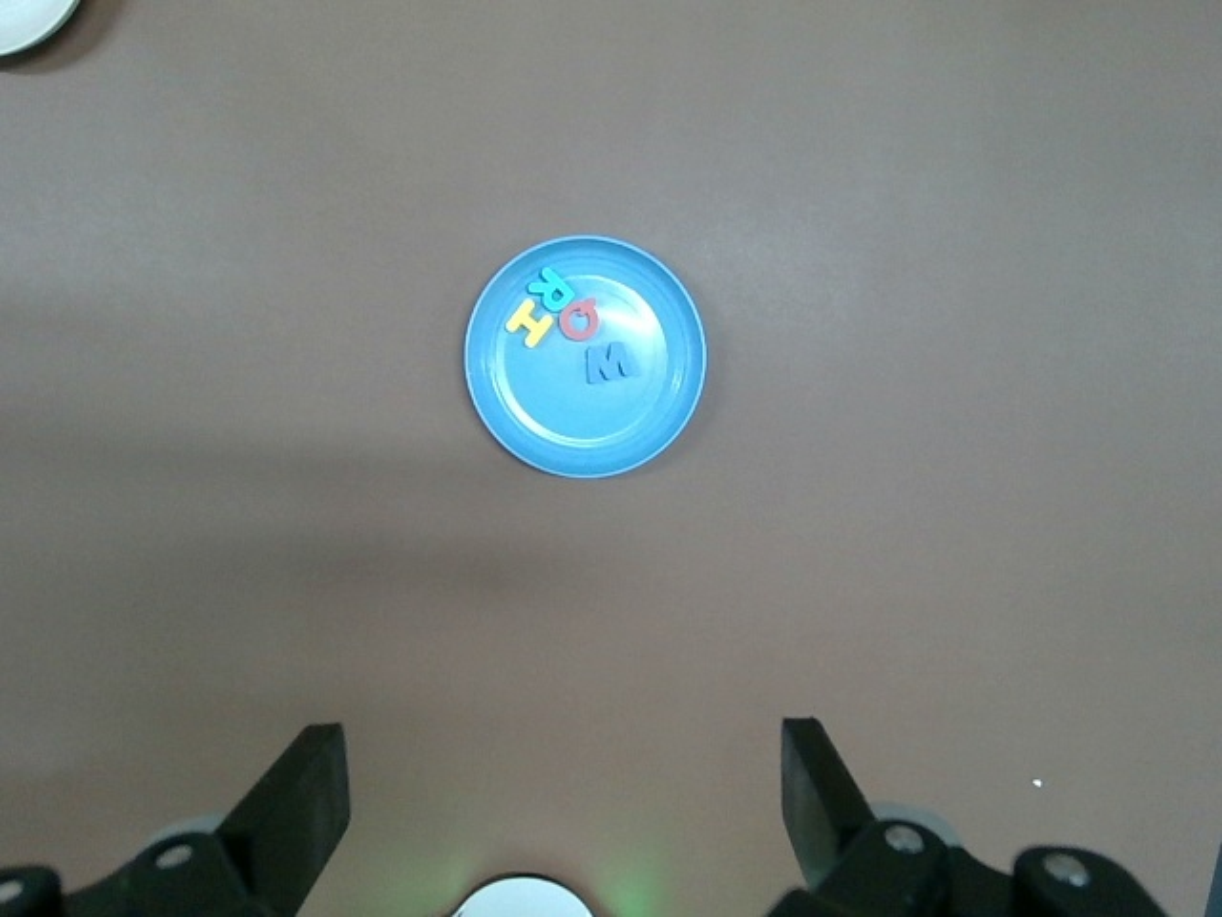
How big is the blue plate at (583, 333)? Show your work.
Physical size ≈ 19.5 cm
Edge pixels: (586, 237), (586, 476)
Size in pixels = 476 - 237 = 239 px
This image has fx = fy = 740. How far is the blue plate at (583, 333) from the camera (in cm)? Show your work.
Depth = focal length · physical size / size in pixels = 740 · 19.5 / 239 = 60.4 cm
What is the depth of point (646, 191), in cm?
60.8
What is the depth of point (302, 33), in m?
0.584
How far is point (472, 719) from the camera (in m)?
0.676
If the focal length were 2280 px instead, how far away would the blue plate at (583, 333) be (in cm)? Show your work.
Depth = focal length · physical size / size in pixels = 2280 · 19.5 / 239 = 186.0 cm
